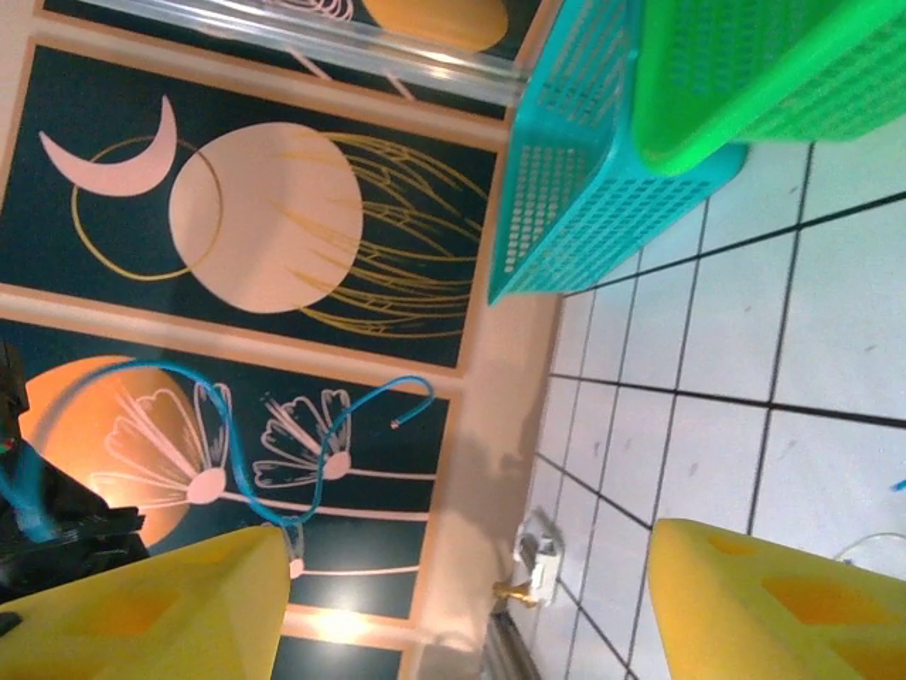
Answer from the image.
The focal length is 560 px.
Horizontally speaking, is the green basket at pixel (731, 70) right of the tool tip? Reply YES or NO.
YES.

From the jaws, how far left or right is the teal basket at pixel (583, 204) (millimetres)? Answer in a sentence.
In the left-right direction, the teal basket at pixel (583, 204) is displaced from the claw by 89 millimetres to the right.

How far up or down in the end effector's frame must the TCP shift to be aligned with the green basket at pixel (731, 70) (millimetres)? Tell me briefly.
The gripper should go 72 millimetres up.

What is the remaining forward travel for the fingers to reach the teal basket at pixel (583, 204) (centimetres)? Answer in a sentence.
Projected onto the approach axis, the distance from the fingertips to the teal basket at pixel (583, 204) comes to 33.0 centimetres.

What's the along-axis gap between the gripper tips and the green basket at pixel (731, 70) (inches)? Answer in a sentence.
Moving straight along its axis, the tool tip reaches the level of the green basket at pixel (731, 70) after 10.8 inches.

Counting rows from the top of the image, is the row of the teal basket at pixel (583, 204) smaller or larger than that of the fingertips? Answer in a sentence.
The row number is smaller for the teal basket at pixel (583, 204).

